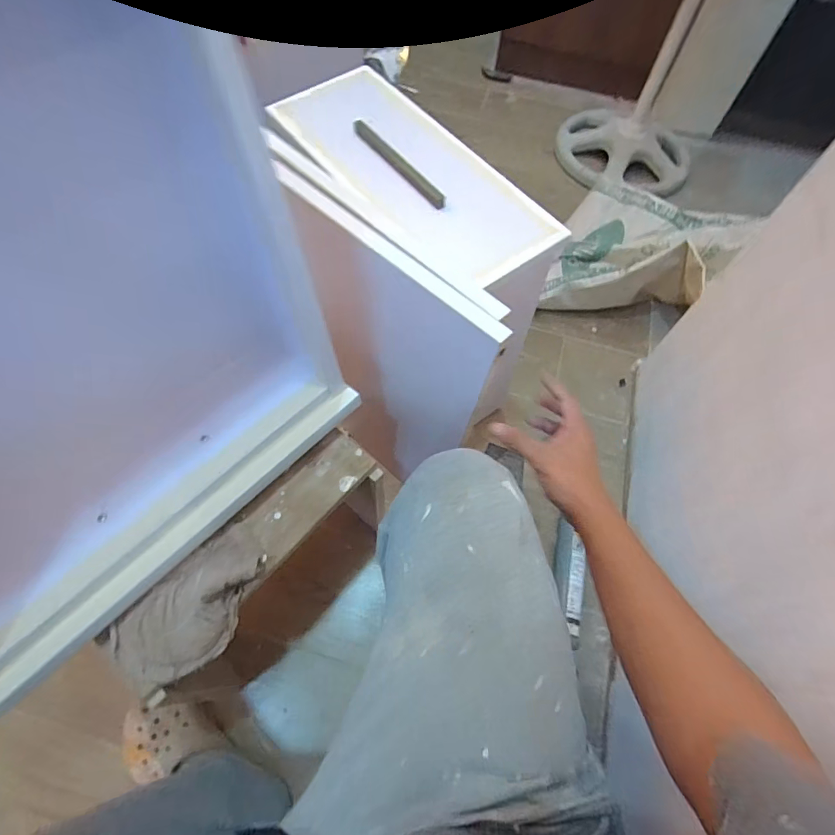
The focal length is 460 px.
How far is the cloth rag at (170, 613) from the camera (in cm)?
48.9
